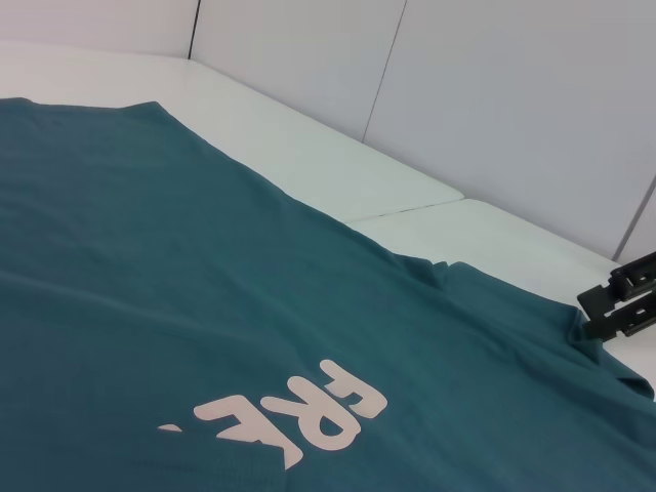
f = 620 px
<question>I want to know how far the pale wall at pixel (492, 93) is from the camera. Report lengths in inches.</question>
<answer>32.1</answer>
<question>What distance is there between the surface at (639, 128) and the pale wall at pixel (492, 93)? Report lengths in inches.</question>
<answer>7.1</answer>
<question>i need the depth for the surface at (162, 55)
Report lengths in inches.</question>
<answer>42.2</answer>
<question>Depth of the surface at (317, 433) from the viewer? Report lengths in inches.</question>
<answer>12.5</answer>
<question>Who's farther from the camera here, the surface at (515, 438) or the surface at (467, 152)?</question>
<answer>surface at (467, 152)</answer>
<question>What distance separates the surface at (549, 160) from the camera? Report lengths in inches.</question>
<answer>30.9</answer>
